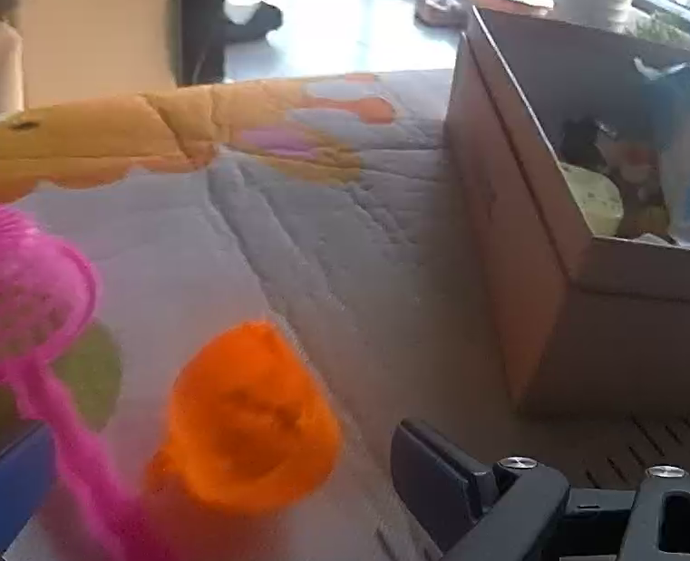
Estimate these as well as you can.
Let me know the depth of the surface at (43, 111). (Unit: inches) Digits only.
13.1
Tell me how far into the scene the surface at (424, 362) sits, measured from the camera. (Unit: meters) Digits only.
0.224
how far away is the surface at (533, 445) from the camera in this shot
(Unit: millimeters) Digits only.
202
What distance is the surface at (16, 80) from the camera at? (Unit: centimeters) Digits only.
69.6
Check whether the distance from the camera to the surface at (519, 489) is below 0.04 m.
no
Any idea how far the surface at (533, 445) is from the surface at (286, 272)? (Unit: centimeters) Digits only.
10.9
